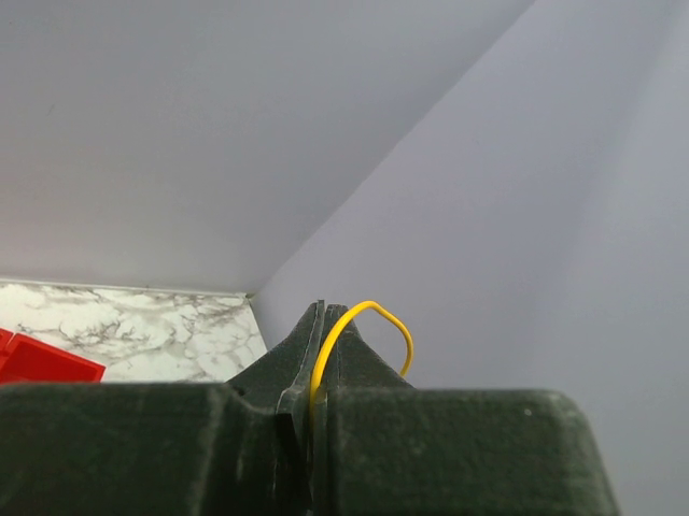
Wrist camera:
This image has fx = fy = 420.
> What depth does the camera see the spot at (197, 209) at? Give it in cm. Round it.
Around 74 centimetres
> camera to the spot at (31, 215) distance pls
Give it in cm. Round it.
Around 61 centimetres
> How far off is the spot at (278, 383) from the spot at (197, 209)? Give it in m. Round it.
Around 0.72 metres
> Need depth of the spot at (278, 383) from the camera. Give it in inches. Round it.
Around 3 inches
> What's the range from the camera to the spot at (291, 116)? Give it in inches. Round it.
Around 26 inches
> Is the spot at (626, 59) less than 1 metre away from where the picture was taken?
Yes
